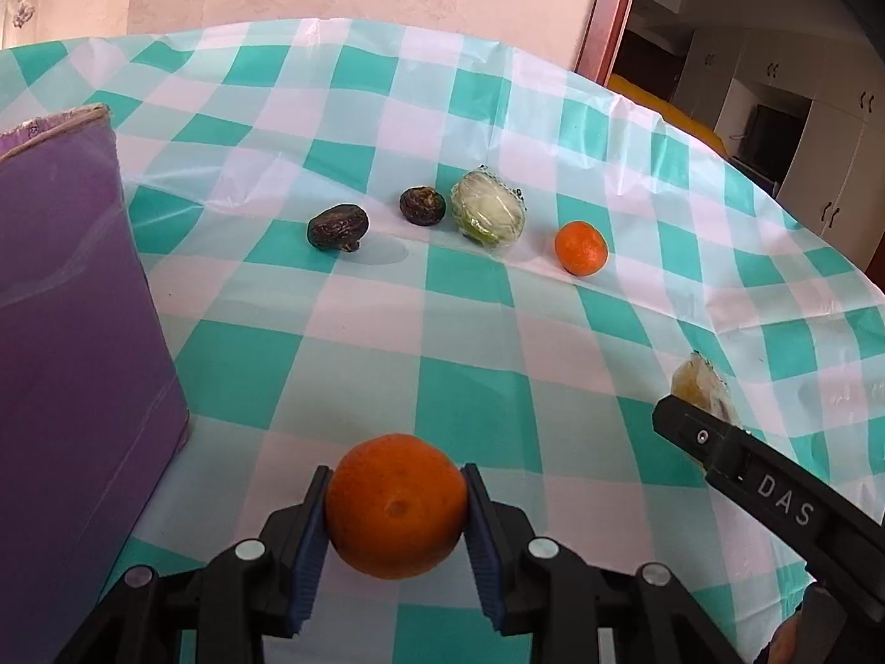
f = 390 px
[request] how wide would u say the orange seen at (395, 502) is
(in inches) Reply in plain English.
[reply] That'd be about 1.5 inches.
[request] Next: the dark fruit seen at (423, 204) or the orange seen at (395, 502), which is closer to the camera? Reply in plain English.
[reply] The orange sits closer.
